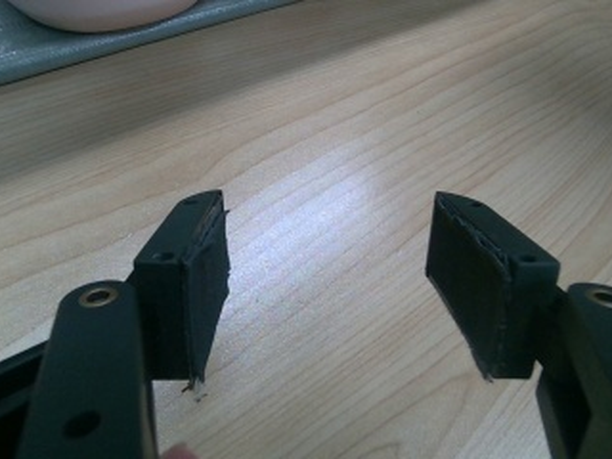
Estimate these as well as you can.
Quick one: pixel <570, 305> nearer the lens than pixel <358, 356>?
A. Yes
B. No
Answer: A
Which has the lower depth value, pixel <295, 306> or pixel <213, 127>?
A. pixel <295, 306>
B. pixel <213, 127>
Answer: A
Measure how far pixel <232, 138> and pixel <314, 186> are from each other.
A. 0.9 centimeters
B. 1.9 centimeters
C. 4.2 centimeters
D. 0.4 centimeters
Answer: C
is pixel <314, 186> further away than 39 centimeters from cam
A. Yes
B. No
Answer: B
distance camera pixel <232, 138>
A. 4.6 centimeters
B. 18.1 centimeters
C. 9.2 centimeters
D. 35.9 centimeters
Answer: B
